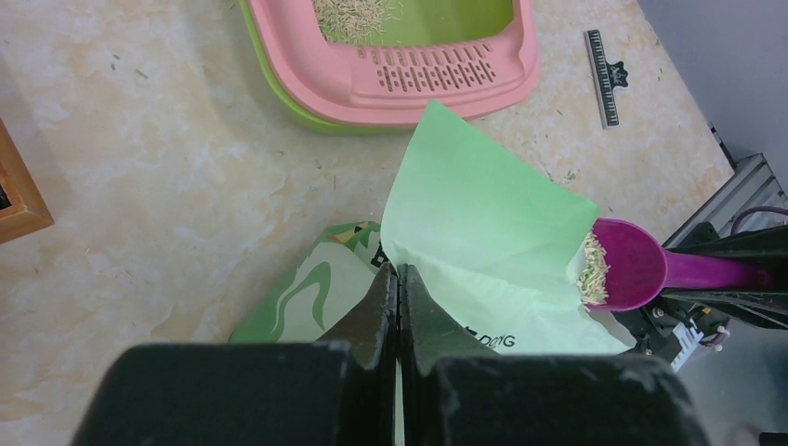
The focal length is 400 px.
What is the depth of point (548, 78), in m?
0.536
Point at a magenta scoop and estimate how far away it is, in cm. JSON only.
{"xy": [650, 268], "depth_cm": 25.6}
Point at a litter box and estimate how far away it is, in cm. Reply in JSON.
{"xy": [365, 85], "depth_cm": 32.0}
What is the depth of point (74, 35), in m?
0.343
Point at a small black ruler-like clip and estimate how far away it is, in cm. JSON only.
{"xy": [609, 73], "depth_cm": 56.4}
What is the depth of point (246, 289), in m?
0.356
